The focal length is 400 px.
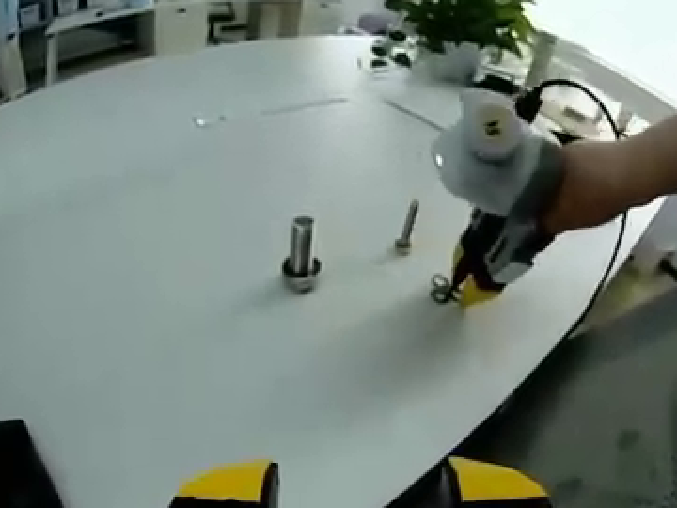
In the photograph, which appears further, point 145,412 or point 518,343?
point 518,343

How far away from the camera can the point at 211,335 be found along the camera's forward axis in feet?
1.011

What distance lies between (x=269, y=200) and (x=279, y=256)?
0.097 m

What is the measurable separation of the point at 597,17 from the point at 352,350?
285.4 centimetres

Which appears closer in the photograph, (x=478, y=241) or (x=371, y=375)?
(x=371, y=375)

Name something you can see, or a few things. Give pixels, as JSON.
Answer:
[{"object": "computer mouse", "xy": [23, 488]}]

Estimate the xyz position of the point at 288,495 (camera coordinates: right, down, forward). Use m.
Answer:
(-0.034, 0.154, 0.221)

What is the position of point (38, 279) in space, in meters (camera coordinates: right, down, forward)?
(-0.312, 0.018, 0.327)

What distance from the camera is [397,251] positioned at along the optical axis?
41.3 cm

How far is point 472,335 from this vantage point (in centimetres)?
33.8

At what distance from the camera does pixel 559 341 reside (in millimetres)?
345

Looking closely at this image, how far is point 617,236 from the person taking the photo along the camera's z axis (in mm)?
516

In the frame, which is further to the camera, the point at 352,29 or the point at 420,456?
the point at 352,29

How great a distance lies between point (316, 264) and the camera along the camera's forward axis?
1.177 feet

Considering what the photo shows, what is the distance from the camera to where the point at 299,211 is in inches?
17.58

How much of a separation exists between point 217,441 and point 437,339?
0.652 feet

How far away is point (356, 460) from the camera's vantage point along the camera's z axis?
245 mm

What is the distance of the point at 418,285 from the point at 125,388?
278 millimetres
